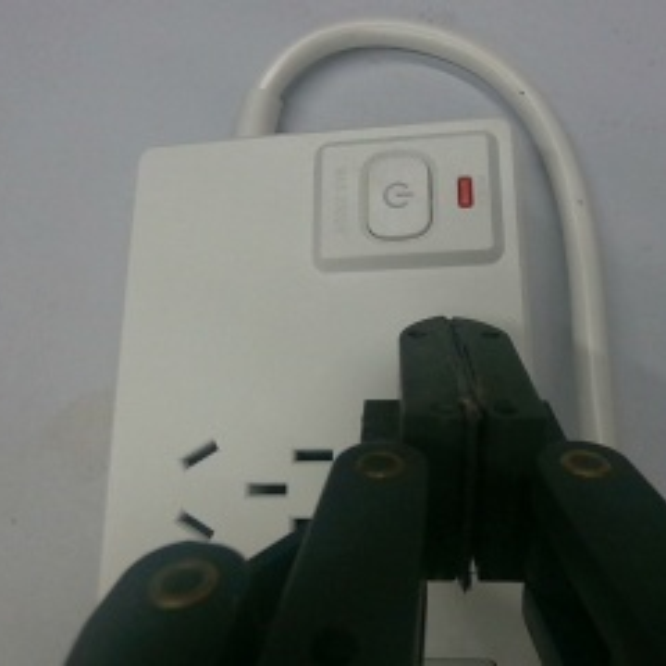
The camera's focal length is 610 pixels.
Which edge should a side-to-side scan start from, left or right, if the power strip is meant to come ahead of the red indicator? left
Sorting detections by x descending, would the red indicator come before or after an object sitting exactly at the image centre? before
